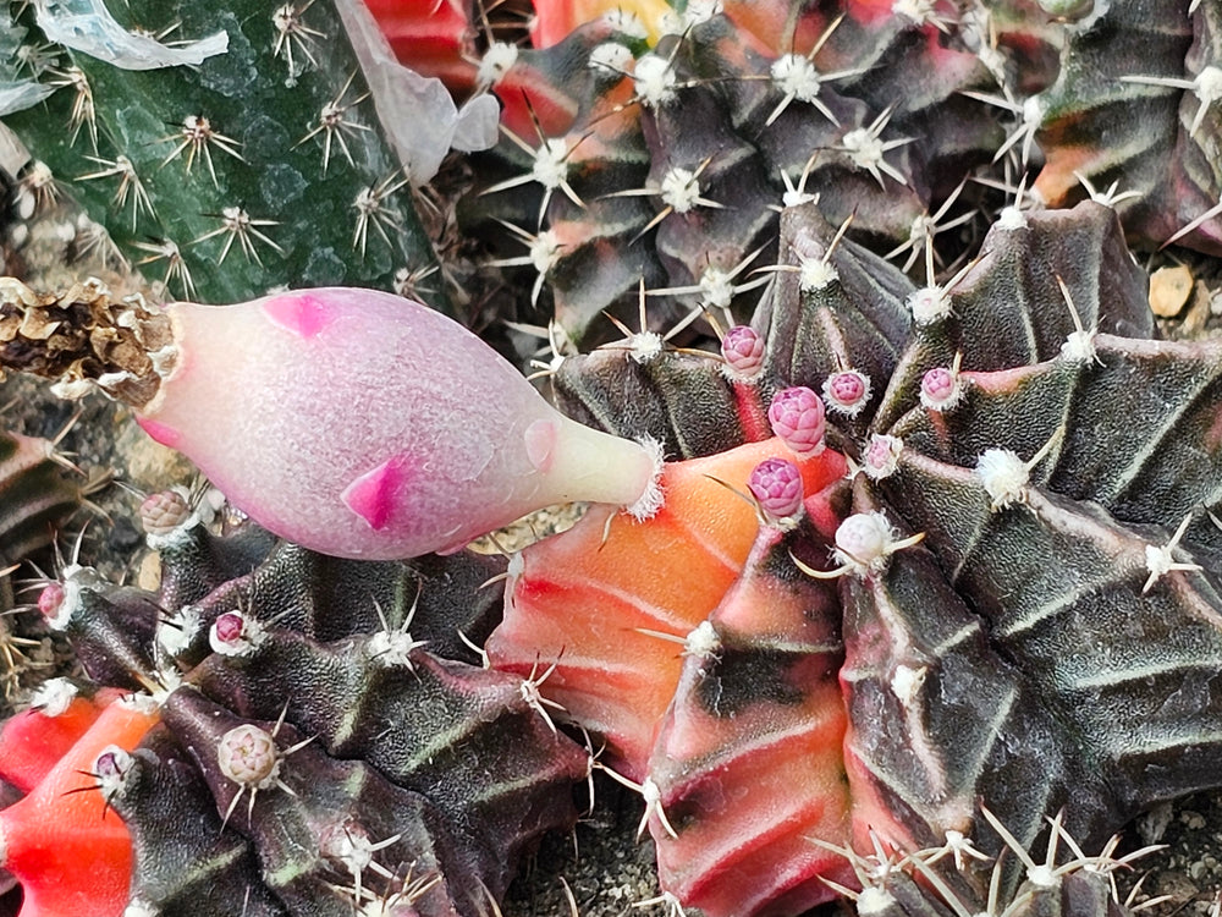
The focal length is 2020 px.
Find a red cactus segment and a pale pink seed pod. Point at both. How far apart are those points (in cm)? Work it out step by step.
Red cactus segment: at (636, 594), depth ≈ 10.5 cm
Pale pink seed pod: at (375, 427), depth ≈ 9.3 cm
Difference in the image plane ≈ 1.5 cm
Depth difference = 10.5 - 9.3 = 1.2 cm
Distance = √(difference in the image plane² + depth difference²) = √(1.5² + 1.2²) = 1.9 cm
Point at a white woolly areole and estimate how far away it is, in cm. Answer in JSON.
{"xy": [653, 487], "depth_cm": 10.3}
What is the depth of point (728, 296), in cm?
12.2
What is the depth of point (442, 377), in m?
0.094
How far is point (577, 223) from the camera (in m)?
0.127
